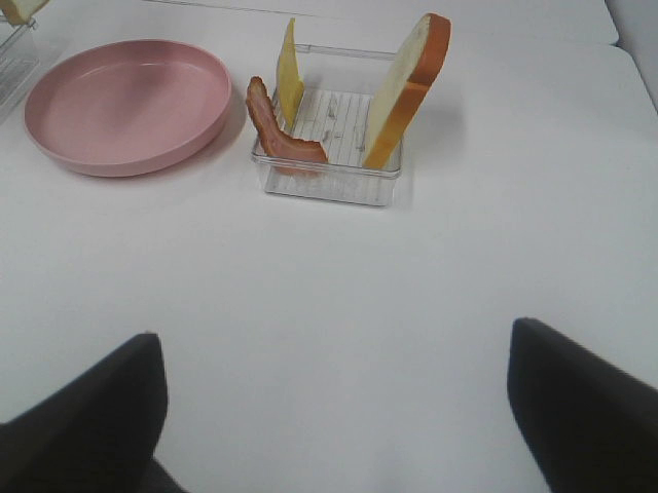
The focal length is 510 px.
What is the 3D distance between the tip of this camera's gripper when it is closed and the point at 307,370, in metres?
0.260

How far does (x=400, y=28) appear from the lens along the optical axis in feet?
2.217

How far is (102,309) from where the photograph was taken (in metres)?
0.400

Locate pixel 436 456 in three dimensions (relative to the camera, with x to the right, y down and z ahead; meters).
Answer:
(0.069, 0.147, 0.333)

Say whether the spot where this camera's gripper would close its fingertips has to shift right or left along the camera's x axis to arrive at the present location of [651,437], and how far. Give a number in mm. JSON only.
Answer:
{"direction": "right", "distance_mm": 45}

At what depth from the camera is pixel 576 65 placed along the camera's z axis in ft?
2.054

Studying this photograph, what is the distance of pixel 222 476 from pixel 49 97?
426 mm

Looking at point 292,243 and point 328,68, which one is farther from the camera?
point 328,68

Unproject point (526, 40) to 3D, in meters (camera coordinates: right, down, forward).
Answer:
(0.252, -0.239, 0.661)

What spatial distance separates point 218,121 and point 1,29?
32.0cm

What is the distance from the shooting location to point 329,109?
1.857 feet

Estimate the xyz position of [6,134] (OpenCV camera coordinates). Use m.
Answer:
(-0.328, -0.096, 0.529)

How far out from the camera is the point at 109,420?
0.092 metres

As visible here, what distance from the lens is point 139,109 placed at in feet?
1.804

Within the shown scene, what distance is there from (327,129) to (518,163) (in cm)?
19.7

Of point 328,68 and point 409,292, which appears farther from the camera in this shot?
point 328,68

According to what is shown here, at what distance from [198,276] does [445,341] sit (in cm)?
20.2

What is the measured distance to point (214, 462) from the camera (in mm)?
330

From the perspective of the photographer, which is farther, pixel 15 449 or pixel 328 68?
pixel 328 68

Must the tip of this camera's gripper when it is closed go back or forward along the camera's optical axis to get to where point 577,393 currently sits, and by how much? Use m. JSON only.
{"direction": "back", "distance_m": 0.028}

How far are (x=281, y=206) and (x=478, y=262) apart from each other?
181 millimetres

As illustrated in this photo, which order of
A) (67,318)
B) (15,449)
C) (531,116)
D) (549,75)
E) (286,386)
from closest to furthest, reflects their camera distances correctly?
(15,449) < (286,386) < (67,318) < (531,116) < (549,75)

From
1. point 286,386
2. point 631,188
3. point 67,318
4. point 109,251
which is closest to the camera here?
point 286,386

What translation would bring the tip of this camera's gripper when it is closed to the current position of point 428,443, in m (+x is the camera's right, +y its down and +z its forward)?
(0.065, 0.110, 0.218)

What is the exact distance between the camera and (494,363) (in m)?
0.376

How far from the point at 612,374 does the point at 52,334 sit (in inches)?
15.53

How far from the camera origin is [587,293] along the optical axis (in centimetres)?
41.7
